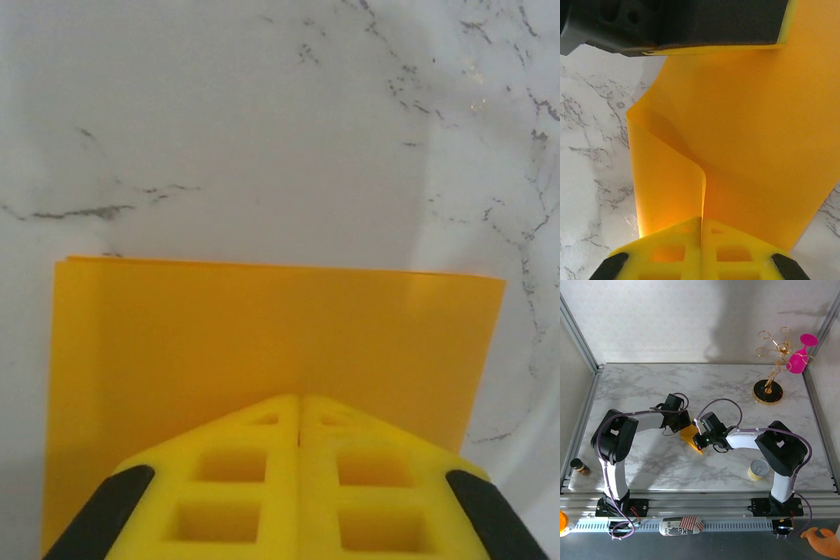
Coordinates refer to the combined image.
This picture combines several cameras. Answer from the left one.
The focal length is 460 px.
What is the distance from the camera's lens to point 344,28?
77 millimetres

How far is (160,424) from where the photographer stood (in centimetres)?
7.9

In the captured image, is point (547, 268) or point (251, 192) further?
point (547, 268)

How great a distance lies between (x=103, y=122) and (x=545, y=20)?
0.100 metres

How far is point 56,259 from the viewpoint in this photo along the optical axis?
0.212ft

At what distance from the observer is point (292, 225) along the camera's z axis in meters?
0.082

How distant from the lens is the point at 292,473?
6.2 cm

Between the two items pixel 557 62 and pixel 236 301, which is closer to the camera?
pixel 236 301

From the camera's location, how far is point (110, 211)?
66mm

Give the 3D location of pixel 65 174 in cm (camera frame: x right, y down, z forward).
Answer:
(-2.9, -1.4, 6.2)

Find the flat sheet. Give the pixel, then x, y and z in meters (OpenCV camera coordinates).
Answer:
[274,328], at (-0.001, 0.009, 0.085)

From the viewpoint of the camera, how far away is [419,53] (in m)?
0.086

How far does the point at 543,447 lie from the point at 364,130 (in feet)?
0.433

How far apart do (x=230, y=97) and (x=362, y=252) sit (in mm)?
39

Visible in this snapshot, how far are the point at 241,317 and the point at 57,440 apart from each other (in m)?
0.034

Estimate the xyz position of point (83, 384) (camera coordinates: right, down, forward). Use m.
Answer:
(-0.030, 0.016, 0.071)

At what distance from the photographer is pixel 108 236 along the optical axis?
6.7 cm

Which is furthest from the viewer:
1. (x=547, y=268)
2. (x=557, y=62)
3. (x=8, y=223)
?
(x=547, y=268)
